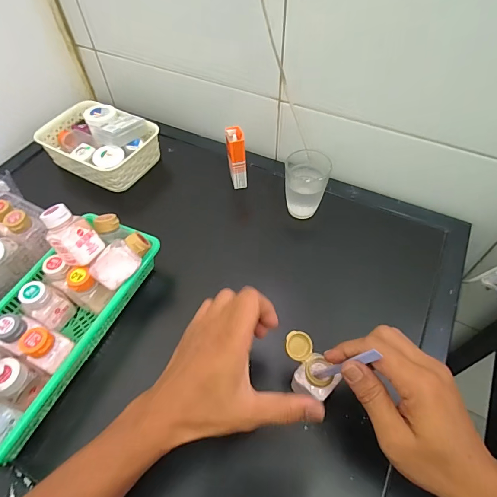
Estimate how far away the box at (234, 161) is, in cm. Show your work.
Edge pixels: (233, 126), (241, 189)
True size ≈ 10.5 cm
Size in the image = sqrt((241 - 233)^2 + (189 - 126)^2) = 64 px
Focal length ≈ 340 px
Depth = focal length * true size / size in the image = 340 * 10.5 / 64 = 55.8 cm
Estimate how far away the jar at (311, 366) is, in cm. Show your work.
Edge pixels: (286, 336), (332, 392)
True size ≈ 7.7 cm
Size in the image = sqrt((332 - 286)^2 + (392 - 336)^2) = 72 px
Depth = focal length * true size / size in the image = 340 * 7.7 / 72 = 36.4 cm
